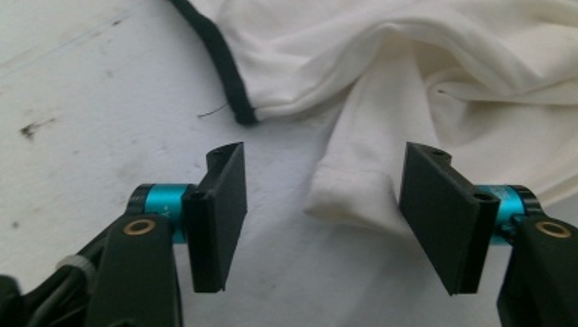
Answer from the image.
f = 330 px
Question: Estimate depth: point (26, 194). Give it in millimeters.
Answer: 122

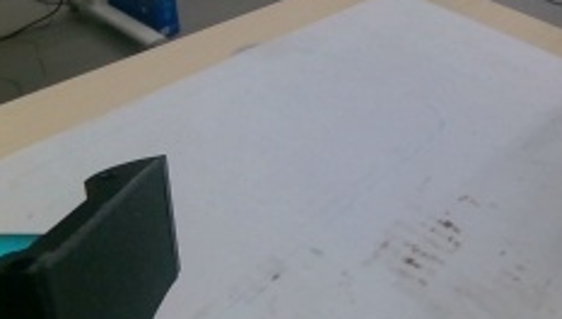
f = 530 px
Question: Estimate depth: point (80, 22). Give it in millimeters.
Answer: 1942

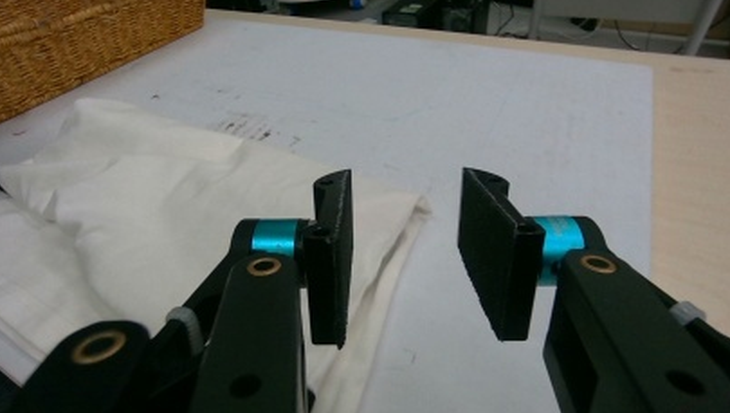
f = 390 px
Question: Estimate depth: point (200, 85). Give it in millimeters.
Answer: 461

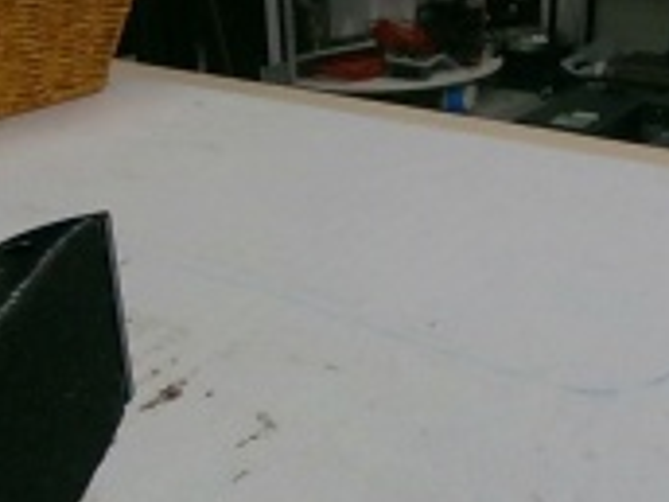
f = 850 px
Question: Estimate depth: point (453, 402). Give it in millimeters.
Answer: 228

